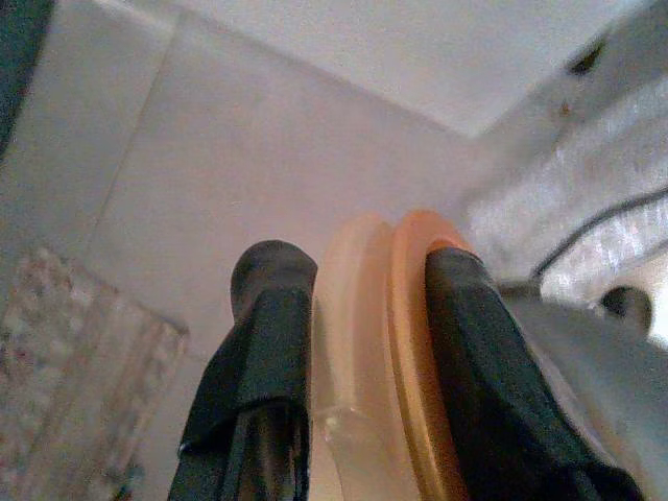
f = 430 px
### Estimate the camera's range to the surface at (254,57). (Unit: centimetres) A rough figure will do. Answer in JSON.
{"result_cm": 65}

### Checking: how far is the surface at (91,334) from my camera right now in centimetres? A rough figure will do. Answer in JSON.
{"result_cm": 76}

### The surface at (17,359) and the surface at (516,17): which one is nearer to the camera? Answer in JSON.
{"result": "surface at (516,17)"}

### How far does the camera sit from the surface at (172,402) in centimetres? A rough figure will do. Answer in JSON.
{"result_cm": 77}

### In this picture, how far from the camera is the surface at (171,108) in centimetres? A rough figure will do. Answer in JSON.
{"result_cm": 69}

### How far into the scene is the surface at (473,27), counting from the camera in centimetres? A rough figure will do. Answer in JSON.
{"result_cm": 32}

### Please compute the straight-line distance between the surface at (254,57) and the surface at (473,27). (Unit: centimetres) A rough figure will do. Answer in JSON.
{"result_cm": 43}

